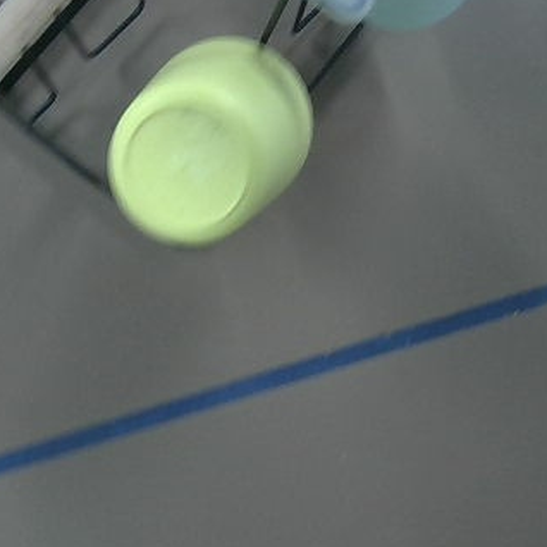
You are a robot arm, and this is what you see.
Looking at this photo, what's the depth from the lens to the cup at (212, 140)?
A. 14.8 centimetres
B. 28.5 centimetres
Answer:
B.
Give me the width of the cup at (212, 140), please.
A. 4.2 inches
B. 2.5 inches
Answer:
B.
